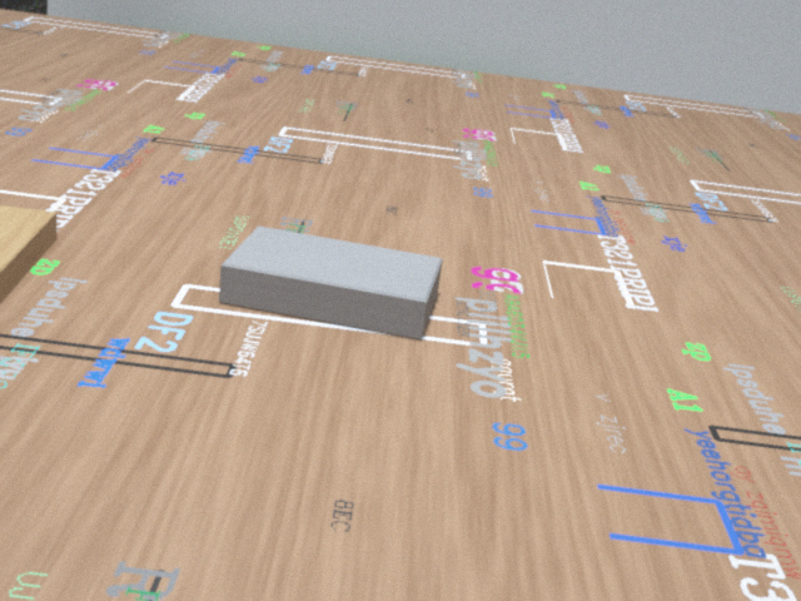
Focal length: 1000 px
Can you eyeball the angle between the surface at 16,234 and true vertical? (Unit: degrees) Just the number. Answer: 90
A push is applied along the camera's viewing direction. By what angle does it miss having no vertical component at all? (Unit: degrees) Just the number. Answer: 24
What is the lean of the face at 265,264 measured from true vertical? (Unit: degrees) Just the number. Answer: 88
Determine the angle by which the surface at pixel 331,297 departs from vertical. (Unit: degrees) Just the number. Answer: 0
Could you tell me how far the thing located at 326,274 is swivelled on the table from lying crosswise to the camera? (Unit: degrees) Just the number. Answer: 10
